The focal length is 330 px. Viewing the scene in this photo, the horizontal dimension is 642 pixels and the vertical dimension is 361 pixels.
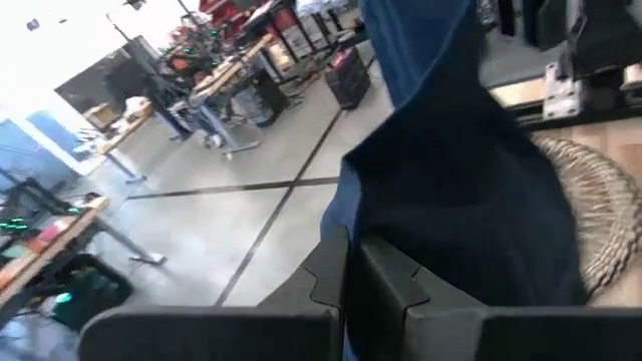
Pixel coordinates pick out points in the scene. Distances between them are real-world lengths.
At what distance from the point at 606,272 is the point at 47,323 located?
402.9cm

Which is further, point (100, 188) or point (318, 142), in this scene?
point (100, 188)

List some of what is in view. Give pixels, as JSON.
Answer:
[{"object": "napkin", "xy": [452, 191]}]

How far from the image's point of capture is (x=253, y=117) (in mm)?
4487

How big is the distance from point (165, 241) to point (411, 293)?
391.0cm

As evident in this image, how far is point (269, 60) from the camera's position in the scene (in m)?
4.862

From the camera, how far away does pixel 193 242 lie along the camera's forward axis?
314.8 cm

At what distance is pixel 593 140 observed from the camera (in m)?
0.534

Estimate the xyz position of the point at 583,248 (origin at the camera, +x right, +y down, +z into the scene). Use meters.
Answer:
(0.339, 0.084, 0.417)

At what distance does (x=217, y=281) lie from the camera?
2.486 metres

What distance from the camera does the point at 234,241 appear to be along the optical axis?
9.108 ft

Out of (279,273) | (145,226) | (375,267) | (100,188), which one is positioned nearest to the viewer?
(375,267)

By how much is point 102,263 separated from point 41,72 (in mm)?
3329

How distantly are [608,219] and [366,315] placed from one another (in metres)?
0.505

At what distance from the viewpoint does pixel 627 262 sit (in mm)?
381

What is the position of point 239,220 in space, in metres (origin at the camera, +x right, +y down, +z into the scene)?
(-0.771, 0.334, 2.991)

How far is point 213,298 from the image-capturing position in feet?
7.706

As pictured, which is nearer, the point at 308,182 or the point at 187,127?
the point at 308,182
